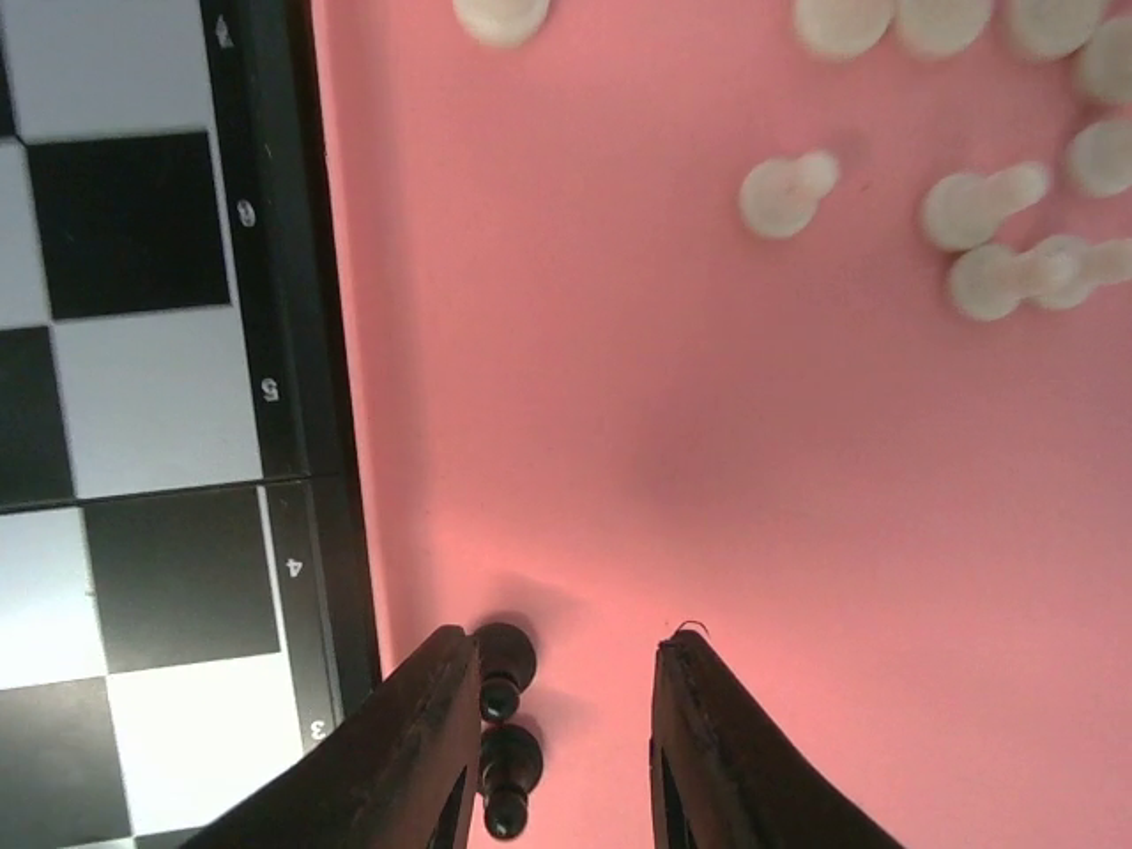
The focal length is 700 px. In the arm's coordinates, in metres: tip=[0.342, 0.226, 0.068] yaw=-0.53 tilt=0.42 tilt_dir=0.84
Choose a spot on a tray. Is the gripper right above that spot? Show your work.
Tray: pixel (706, 462)
Spot straight below the gripper: (555, 574)
Gap right in the picture ≈ 0.032 m
Gap up in the picture ≈ 0.023 m
Picture right, in the arm's axes = (cos(yaw), sin(yaw)) = (cos(-0.53), sin(-0.53)) = (0.863, -0.506)
Picture up, in the arm's axes = (-sin(yaw), cos(yaw)) = (0.506, 0.863)
Move = gap right × picture right + gap up × picture up = 0.032 × (0.863, -0.506) + 0.023 × (0.506, 0.863) = (0.039, 0.004) m
Goal = tip + move = (0.342, 0.226) + (0.039, 0.004) = (0.381, 0.230) m
Distance to move = √(0.039² + 0.004²) = 0.039 m
Lined up (within 0.02 m)? 0.039 ≥ 0.02, so no
